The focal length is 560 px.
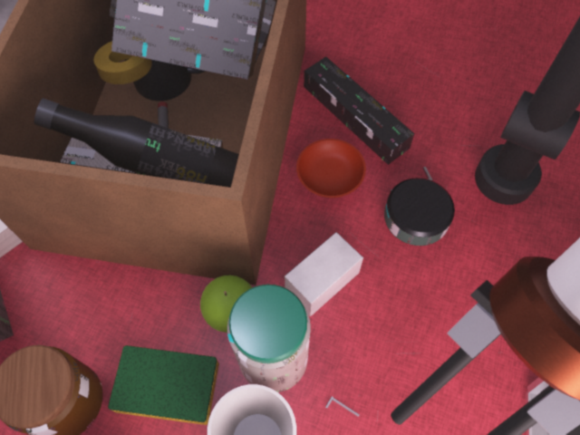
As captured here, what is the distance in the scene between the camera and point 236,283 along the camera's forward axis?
64.4cm

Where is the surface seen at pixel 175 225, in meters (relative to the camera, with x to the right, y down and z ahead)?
(-0.119, 0.008, 0.579)

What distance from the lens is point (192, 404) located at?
2.008 ft

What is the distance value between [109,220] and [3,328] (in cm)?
19.7

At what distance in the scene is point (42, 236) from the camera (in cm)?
67.8

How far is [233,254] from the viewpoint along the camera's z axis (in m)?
0.623

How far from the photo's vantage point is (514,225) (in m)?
0.738

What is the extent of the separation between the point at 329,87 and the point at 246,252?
306 mm

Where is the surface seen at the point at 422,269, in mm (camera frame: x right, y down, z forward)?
(167, 66, 711)

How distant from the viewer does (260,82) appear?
1.863 feet

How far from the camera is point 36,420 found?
0.534 meters

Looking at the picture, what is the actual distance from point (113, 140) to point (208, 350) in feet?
0.871

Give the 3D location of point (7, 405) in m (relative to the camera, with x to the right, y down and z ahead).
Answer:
(-0.274, 0.182, 0.541)

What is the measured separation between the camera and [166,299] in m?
0.695

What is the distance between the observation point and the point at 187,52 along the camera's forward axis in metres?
0.650
